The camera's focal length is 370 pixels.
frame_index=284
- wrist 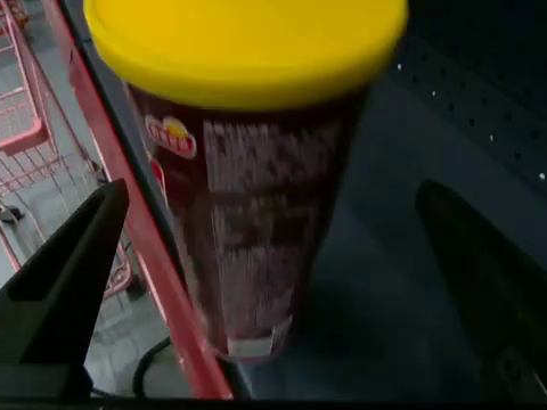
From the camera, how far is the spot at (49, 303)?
7.4 cm
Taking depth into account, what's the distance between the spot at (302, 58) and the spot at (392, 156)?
29.7 cm
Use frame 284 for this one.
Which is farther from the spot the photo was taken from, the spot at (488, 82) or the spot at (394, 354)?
the spot at (488, 82)
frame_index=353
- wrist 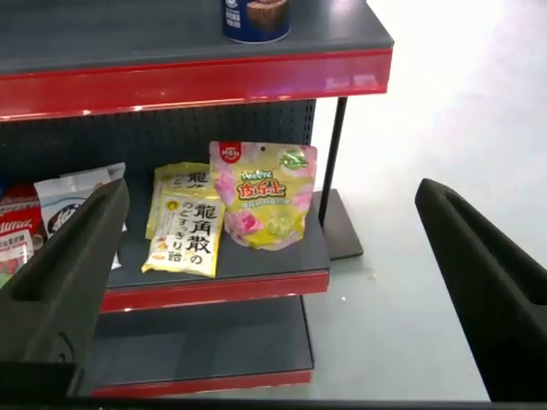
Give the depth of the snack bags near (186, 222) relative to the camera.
70.4 cm
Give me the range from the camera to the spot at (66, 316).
8.0 cm
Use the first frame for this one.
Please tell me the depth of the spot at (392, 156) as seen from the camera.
34.7 cm
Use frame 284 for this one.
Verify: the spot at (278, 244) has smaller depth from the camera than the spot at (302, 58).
no
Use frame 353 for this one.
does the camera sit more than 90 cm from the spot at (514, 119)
yes
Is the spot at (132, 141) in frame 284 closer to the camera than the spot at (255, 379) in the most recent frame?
yes
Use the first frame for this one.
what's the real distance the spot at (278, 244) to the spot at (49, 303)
6.1 cm
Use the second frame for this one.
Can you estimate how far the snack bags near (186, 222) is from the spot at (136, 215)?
11.8 cm
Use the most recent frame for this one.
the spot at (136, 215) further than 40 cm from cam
yes
